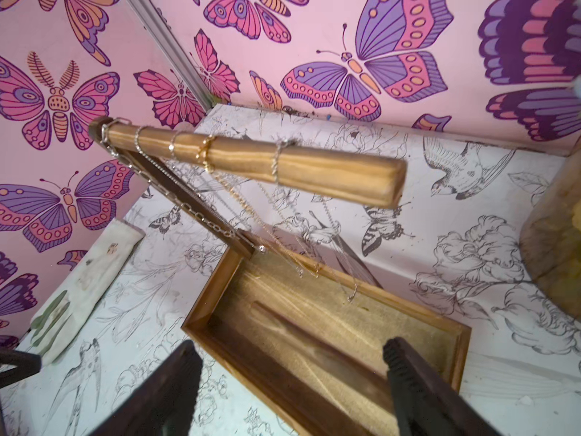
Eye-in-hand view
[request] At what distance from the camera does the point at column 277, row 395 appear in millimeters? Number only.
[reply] 277
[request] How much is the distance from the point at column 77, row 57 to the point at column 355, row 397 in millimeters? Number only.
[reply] 721
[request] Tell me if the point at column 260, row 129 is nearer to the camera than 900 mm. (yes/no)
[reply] Yes
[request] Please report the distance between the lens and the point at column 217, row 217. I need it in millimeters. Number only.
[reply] 304
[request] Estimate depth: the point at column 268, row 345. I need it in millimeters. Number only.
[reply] 314
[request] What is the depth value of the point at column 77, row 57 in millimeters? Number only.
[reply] 485
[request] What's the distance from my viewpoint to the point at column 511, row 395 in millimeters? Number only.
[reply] 221
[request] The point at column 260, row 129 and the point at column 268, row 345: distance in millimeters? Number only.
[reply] 401
